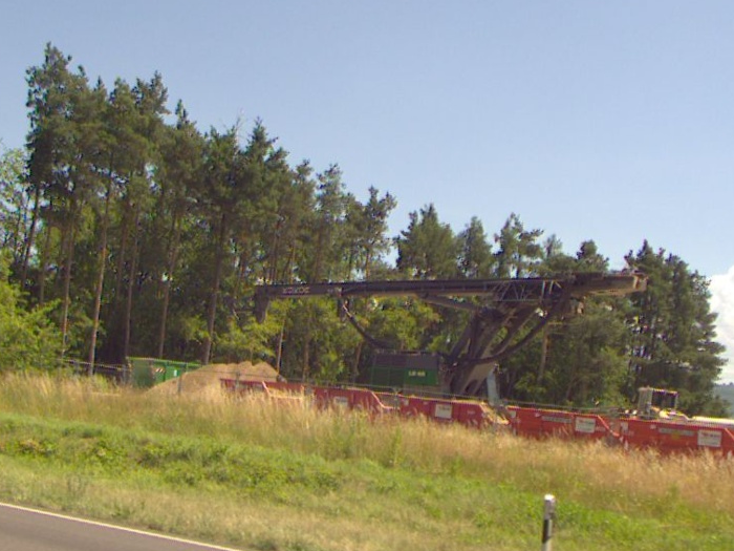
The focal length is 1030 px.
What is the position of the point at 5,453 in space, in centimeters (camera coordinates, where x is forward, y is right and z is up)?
(2159, -784, -367)

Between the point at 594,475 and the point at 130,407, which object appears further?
the point at 130,407

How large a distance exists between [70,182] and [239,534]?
4887 cm

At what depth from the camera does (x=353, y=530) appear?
14.9 m

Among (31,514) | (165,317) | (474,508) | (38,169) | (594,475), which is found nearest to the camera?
(31,514)

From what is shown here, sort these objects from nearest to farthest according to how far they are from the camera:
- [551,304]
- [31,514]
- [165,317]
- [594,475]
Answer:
[31,514], [594,475], [551,304], [165,317]

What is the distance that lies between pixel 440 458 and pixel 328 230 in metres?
59.2

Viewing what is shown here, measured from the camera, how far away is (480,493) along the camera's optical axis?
18.9 metres

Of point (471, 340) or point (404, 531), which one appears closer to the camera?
point (404, 531)

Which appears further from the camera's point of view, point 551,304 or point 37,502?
point 551,304

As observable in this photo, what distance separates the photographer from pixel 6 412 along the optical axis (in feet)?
85.6

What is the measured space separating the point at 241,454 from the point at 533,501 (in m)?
5.75

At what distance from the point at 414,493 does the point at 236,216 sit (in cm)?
4849

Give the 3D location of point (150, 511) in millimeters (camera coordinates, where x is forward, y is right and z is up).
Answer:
(14162, -3066, -3186)

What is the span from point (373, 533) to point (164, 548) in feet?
14.5

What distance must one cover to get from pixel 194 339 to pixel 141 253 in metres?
7.70

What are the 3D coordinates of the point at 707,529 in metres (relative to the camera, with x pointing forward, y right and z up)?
(17.43, 5.65, -4.09)

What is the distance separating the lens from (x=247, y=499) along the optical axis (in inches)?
701

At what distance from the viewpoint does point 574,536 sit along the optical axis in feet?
53.4

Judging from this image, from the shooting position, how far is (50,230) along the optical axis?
57.7 m

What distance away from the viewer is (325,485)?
60.7 feet

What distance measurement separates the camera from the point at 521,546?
50.9ft

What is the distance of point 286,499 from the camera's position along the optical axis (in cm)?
1746
